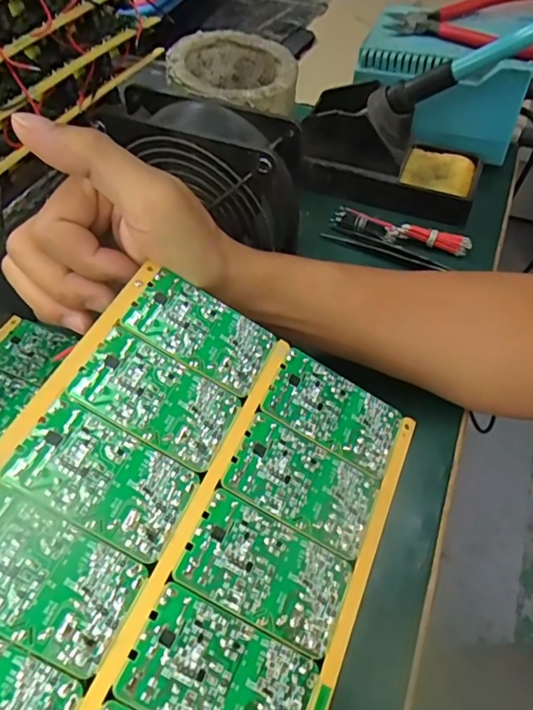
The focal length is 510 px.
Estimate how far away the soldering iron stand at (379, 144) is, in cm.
42.2
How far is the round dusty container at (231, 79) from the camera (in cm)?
40.8
